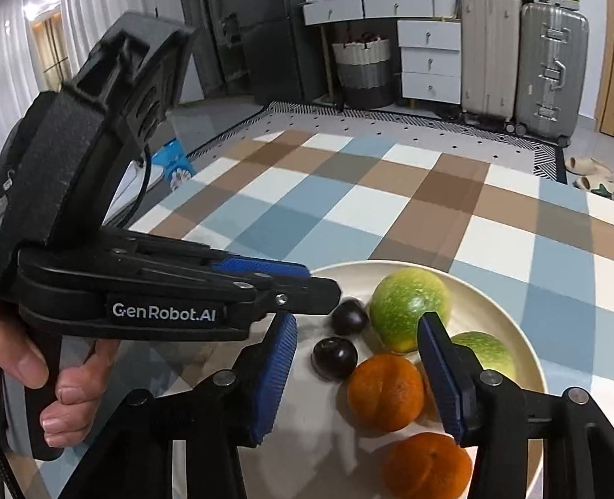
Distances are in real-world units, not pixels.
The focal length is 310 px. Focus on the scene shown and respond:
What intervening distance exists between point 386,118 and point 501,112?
680mm

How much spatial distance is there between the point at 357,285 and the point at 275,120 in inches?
80.12

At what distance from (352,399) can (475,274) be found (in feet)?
0.462

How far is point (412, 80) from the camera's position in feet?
5.040

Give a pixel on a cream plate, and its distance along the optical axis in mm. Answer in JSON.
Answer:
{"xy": [518, 334], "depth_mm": 139}

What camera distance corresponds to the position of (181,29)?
87 mm

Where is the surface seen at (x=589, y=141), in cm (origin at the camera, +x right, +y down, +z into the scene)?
(172.3, -68.5, 120.9)

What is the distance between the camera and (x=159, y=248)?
0.476ft

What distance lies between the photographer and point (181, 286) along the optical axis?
101 mm

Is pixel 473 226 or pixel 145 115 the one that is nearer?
pixel 145 115

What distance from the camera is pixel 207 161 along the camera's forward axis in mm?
1739

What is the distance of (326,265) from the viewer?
252 millimetres

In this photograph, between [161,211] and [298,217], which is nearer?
[298,217]

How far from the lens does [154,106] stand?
0.095 meters

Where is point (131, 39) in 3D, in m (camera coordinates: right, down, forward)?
(-0.068, -0.074, 0.079)

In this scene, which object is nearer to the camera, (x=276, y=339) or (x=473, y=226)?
(x=276, y=339)

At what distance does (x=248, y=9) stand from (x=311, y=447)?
2502 mm

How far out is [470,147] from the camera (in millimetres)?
1263
